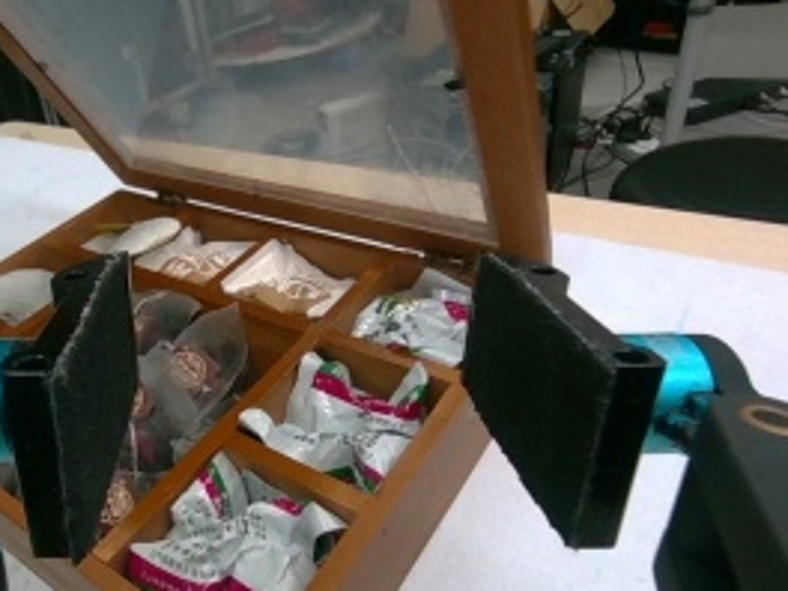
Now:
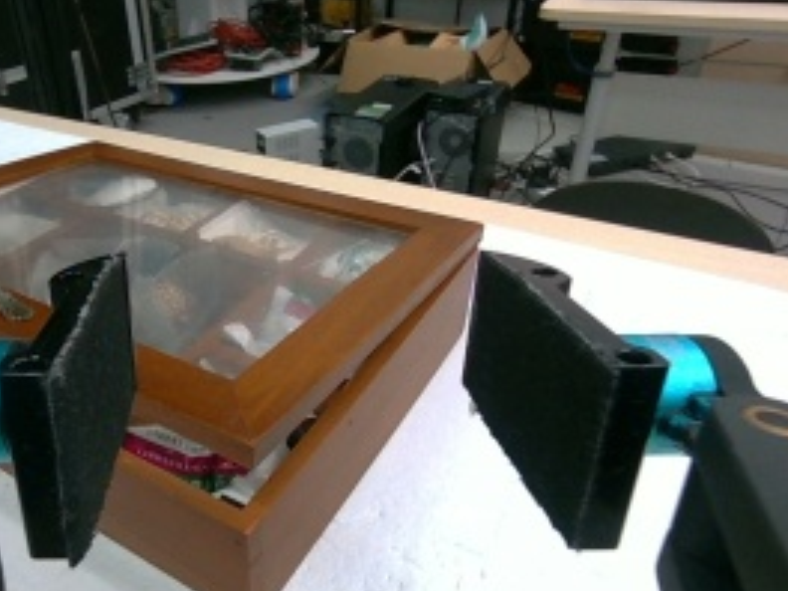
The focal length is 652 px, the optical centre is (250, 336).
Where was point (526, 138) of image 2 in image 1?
[613, 88]
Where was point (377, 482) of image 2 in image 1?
[427, 579]
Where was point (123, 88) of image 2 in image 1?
[181, 76]
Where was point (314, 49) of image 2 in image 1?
[375, 13]
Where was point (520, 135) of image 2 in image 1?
[606, 85]
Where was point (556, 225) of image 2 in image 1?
[642, 223]
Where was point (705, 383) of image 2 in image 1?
on the gripper
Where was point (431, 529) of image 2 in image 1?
out of view
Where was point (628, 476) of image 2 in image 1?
on the gripper
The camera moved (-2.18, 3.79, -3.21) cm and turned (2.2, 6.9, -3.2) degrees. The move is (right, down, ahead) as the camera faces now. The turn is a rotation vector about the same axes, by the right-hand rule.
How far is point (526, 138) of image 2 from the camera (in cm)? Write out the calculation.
Same point in image 1: (613, 88)
Lens distortion: small
Without the rotation = (613, 88) rotated by (-2.2, -6.9, 3.2) degrees = (524, 146)
Disparity in y = 146 − 138 = 8 px, too small to triangulate
Depth by eye ≈ 223.2 cm
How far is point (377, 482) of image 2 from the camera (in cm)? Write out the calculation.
Same point in image 1: (427, 579)
Lens distortion: small
Without the rotation = (427, 579) rotated by (-2.2, -6.9, 3.2) degrees = (333, 609)
Disparity in y = 609 − 482 = 127 px
Pixels from centre = 609 − 336 = 273 px
Depth = (focal length × move down − pixels from centre × move ahead) / disparity = (652 × 3.79 − 273 × (-3.21)) / 127 = (2471.08 − (-876.33)) / 127 = 3347.41 / 127 = 26.4 cm
